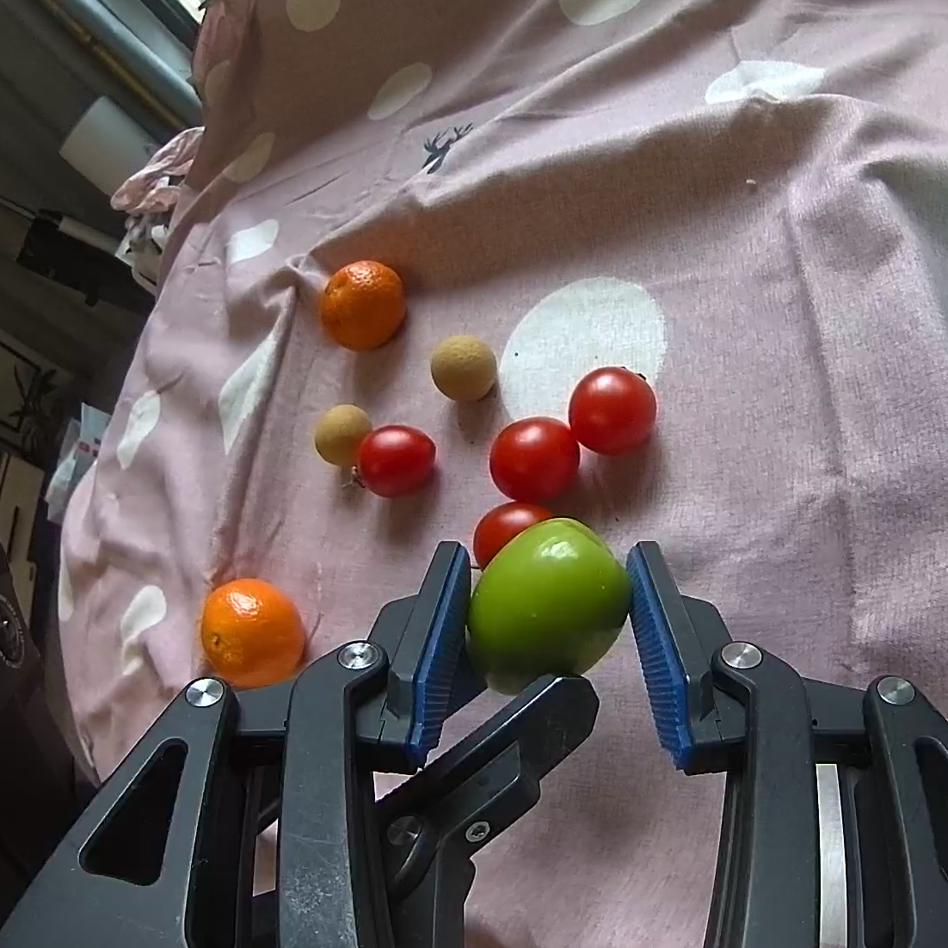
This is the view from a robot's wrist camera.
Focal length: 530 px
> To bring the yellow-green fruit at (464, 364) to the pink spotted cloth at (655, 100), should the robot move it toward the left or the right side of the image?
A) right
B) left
A
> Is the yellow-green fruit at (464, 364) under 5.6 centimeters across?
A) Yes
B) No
A
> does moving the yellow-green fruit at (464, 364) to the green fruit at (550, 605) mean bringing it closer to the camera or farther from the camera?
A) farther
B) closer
B
